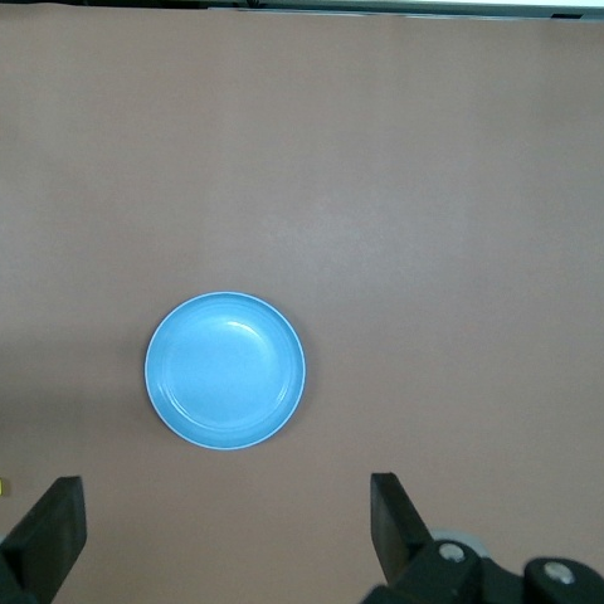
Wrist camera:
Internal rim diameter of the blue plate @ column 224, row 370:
7 inches
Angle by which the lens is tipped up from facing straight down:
6 deg
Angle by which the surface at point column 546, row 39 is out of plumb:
90 deg
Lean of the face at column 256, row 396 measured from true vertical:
88 deg
